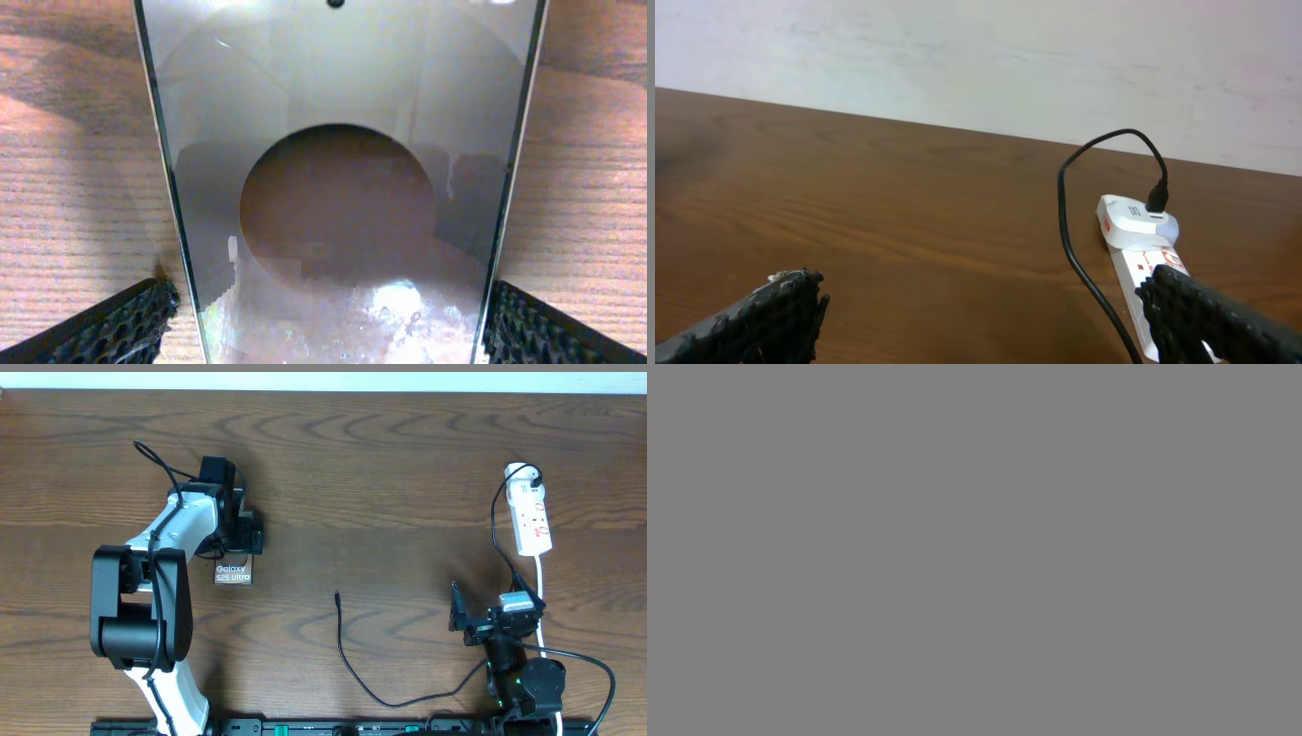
- the black plug at <1158, 197> horizontal offset from tool tip (cm): 18.5 right
- fingertip plane to the black plug at <1158, 197> (cm): 22.6
